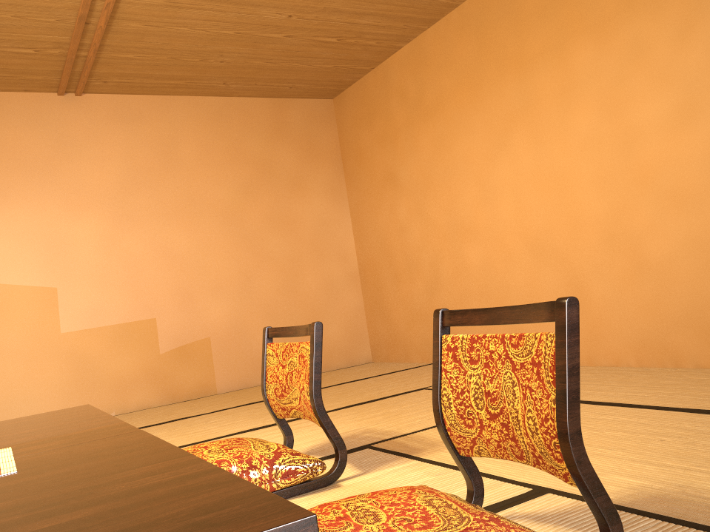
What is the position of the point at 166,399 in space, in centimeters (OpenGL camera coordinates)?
(-149, -106, -515)

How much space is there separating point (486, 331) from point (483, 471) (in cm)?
267

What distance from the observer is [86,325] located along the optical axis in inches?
194

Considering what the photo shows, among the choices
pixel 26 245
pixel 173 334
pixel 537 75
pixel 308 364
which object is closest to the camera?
pixel 308 364

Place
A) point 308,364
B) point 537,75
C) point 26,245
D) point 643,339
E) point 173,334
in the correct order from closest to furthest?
point 308,364 → point 643,339 → point 537,75 → point 26,245 → point 173,334

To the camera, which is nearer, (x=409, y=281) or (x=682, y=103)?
(x=682, y=103)

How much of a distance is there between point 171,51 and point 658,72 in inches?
123

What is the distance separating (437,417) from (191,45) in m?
3.75

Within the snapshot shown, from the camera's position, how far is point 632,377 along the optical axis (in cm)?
332

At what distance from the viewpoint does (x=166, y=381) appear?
16.9 ft

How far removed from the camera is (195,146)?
551 cm

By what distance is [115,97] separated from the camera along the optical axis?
524 cm

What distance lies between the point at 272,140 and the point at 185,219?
109 centimetres

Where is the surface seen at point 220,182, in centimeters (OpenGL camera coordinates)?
(-114, 71, -558)

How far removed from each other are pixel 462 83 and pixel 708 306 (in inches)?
88.9

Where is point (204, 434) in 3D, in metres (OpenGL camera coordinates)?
(-0.81, -0.91, -3.52)

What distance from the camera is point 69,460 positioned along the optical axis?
1350 mm

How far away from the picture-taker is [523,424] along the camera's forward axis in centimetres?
135

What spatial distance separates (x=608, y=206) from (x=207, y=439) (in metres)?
2.52

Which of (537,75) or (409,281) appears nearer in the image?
(537,75)

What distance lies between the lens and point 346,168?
615 cm

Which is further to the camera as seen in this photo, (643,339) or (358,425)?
(643,339)

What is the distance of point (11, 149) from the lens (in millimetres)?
4824
